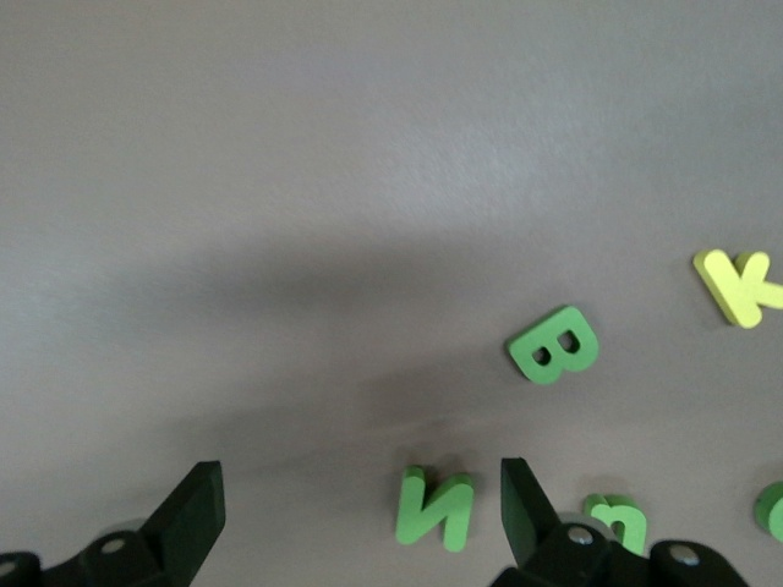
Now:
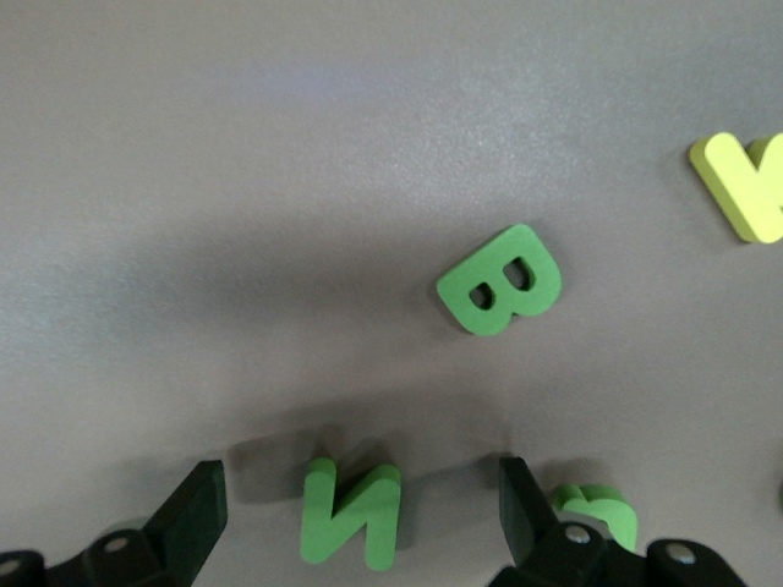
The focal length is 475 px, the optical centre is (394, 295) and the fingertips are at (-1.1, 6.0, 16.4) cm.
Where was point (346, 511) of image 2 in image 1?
[432, 506]
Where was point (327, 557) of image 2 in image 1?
[416, 539]
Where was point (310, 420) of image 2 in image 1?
[406, 438]
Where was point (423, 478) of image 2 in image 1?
[490, 485]
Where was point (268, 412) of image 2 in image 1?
[371, 429]
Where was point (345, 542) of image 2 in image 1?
[430, 529]
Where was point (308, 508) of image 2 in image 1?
[404, 503]
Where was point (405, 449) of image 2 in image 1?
[477, 463]
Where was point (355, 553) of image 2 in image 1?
[437, 538]
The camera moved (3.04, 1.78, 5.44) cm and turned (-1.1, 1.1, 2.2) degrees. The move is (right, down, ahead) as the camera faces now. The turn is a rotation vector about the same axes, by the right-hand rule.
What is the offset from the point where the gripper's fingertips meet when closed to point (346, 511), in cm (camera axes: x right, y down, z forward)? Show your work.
Same point in image 1: (432, 506)
Lens distortion: small
With the camera's turn undone = (432, 506) rotated by (1.1, -1.1, -2.2) degrees = (430, 493)
Shift in x = 430 - 346 = 84 px
Pixels from centre = 430 - 394 = 36 px
Depth = (focal length * move right - pixels from centre * move ahead) / shift = (475 * 3.04 - 36 * 5.44) / 84 = (1444 - 195.84) / 84 = 1248.16 / 84 = 14.9 cm
Right of the camera = (x - centre x) * depth / focal length = (346 - 394) * 14.9 / 475 = -1.5 cm
Down from the camera = (y - centre y) * depth / focal length = (511 - 295) * 14.9 / 475 = 6.8 cm
From the fingertips = (right, down, depth) - fingertips = (-1.5, 6.8, 14.9) - (-1.1, 6.0, 16.4) = (-0.4, 0.8, -1.5) cm
Between the fingers? yes
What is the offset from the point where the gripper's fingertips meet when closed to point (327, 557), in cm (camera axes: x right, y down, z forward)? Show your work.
Same point in image 1: (416, 539)
Lens distortion: small
With the camera's turn undone = (416, 539) rotated by (1.1, -1.1, -2.2) degrees = (416, 527)
Shift in x = 416 - 327 = 89 px
Pixels from centre = 416 - 394 = 22 px
Depth = (focal length * move right - pixels from centre * move ahead) / shift = (475 * 3.04 - 22 * 5.44) / 89 = (1444 - 119.68) / 89 = 1324.32 / 89 = 14.9 cm
Right of the camera = (x - centre x) * depth / focal length = (327 - 394) * 14.9 / 475 = -2.1 cm
Down from the camera = (y - centre y) * depth / focal length = (557 - 295) * 14.9 / 475 = 8.2 cm
From the fingertips = (right, down, depth) - fingertips = (-2.1, 8.2, 14.9) - (-1.1, 6.0, 16.4) = (-1.0, 2.2, -1.5) cm
Between the fingers? no
